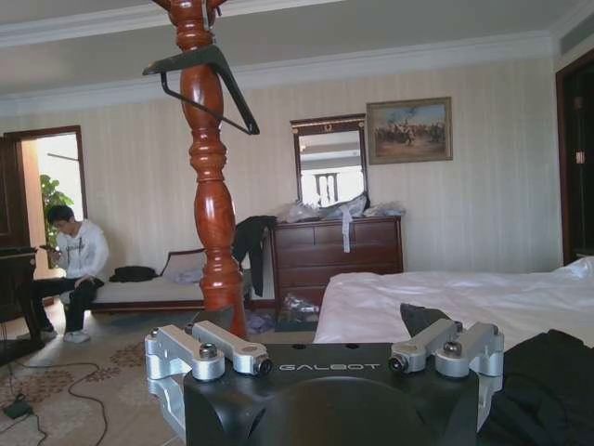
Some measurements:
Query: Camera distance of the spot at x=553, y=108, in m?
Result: 3.456 meters.
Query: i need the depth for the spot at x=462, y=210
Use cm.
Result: 360.1 centimeters.
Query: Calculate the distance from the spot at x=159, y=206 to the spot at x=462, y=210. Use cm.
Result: 316.0 centimeters.
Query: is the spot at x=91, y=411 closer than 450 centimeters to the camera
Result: Yes.
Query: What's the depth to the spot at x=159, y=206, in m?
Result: 3.977 meters.
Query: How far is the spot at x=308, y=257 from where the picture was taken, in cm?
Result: 331.8 centimeters.
